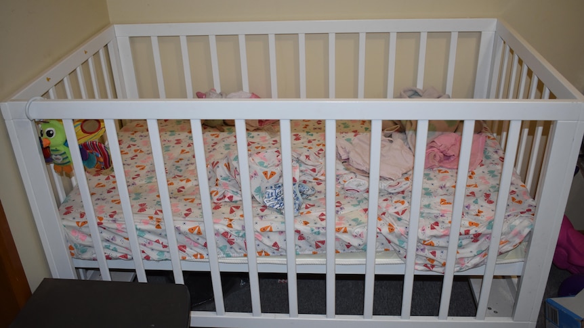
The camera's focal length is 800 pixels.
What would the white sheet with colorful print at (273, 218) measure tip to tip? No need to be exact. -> approximately 122 cm
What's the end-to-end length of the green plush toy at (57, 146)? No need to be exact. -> approximately 15 cm
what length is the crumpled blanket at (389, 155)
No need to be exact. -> approximately 22 cm
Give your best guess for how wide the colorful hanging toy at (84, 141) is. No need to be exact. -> approximately 17 cm
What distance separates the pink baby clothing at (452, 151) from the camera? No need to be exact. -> approximately 232 cm
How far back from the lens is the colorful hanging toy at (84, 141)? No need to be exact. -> approximately 204 cm
